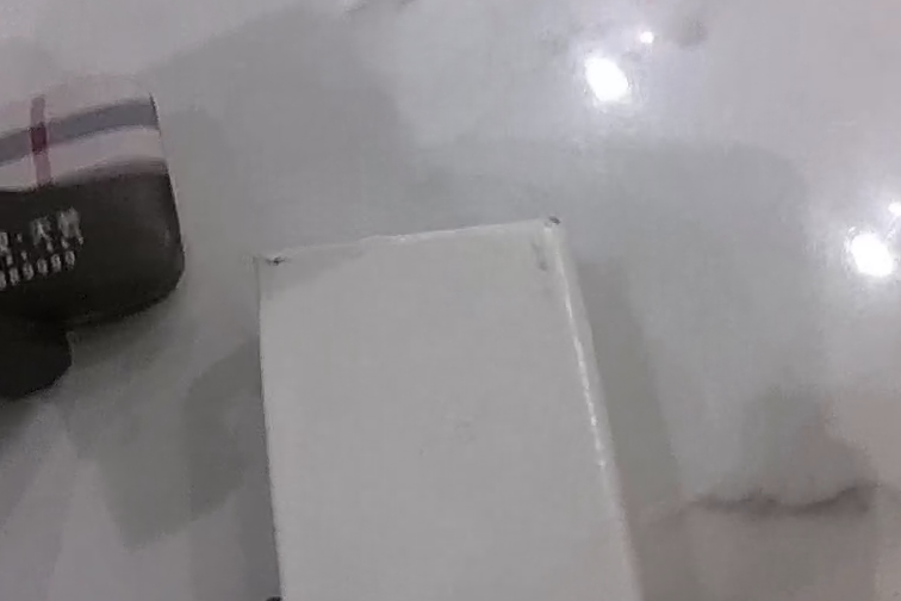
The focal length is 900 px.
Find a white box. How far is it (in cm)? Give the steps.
Location: (445, 495)
Edges: (280, 582), (630, 537)
Apparent size = sqrt((630 - 280)^2 + (582 - 537)^2) = 353 px
Real size: about 5.1 cm
Depth = focal length * real size / apparent size = 900 * 5.1 / 353 = 13.0 cm
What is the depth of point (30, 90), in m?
0.203
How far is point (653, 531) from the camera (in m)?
0.176
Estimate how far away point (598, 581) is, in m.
0.126
